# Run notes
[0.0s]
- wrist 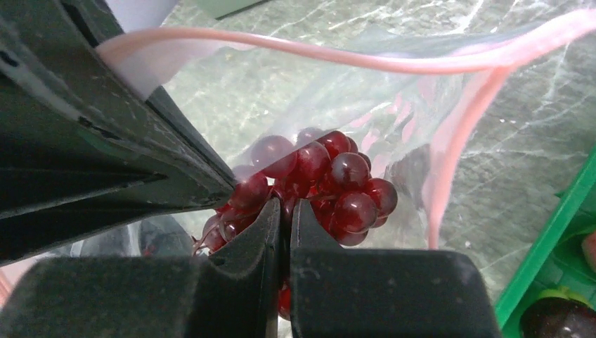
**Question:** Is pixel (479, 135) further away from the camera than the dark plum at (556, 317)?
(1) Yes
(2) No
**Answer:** (1)

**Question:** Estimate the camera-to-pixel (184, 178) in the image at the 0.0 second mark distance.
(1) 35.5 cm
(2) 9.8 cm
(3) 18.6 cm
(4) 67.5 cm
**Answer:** (2)

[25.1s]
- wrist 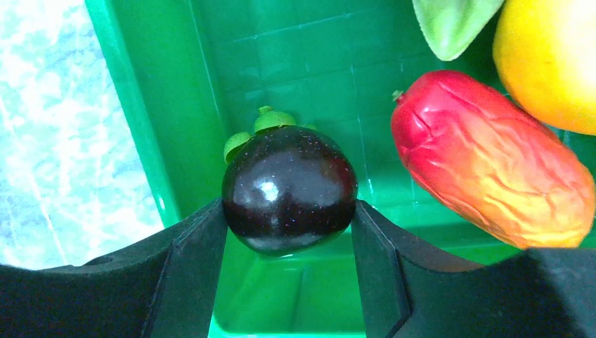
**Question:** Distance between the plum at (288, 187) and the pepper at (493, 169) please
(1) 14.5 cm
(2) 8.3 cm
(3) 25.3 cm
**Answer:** (2)

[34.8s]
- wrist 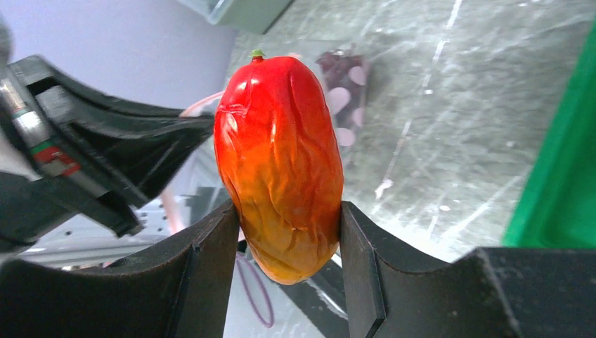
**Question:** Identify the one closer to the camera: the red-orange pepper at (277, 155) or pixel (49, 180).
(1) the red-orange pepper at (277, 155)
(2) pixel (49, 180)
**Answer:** (1)

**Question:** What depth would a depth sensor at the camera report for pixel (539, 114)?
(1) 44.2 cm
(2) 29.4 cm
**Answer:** (2)

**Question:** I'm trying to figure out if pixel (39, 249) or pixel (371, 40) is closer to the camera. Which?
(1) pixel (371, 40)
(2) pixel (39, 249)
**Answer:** (1)

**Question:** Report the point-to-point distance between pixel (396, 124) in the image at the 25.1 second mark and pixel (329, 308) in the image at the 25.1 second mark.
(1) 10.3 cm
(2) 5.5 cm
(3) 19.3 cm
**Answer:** (1)

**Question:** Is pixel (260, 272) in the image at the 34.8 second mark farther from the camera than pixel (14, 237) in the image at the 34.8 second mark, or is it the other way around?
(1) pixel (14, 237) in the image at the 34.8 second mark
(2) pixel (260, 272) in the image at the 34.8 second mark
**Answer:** (2)

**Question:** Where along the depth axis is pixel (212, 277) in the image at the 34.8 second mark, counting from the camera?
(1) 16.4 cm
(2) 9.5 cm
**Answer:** (2)

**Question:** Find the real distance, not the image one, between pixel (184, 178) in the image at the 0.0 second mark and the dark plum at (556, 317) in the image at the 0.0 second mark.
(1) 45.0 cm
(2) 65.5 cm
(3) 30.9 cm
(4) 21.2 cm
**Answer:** (3)

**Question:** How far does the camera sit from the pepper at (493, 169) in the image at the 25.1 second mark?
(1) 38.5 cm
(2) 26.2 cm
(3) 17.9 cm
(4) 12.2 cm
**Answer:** (4)

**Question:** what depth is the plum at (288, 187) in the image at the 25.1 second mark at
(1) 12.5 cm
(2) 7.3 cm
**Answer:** (1)

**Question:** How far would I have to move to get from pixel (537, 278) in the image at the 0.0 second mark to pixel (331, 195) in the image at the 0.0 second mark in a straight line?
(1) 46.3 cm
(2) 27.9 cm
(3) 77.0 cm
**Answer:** (2)

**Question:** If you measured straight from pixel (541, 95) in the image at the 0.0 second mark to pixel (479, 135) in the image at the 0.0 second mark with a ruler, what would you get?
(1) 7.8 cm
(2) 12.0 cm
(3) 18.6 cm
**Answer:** (1)

